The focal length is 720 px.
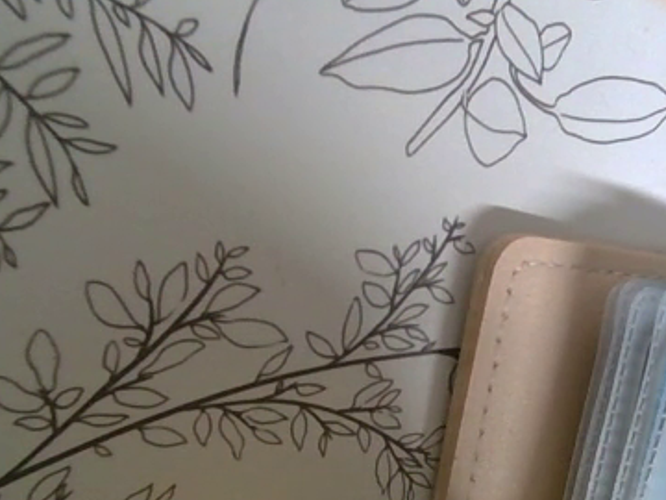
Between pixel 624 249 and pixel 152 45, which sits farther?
pixel 624 249

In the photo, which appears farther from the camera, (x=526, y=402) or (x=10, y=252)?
(x=526, y=402)

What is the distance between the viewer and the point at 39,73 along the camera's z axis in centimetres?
6.7

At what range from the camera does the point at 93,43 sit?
0.225 ft

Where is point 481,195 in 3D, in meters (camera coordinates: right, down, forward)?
(0.018, -0.006, 0.085)

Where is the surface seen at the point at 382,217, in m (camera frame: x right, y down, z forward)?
(0.006, -0.003, 0.081)

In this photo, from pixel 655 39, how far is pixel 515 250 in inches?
1.38

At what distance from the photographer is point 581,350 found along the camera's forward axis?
0.294ft

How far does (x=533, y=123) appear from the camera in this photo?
87 millimetres

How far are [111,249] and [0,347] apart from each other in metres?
0.013

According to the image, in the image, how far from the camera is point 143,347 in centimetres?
7.3

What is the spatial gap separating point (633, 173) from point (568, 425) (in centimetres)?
3.5

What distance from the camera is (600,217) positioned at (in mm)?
93

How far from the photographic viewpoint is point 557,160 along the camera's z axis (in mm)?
89

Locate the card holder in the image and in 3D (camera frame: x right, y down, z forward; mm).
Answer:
(505, 417), at (22, 21, 88)

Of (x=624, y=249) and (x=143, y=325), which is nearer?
(x=143, y=325)

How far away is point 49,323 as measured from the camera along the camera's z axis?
0.227 feet

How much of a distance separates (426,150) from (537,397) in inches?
1.35
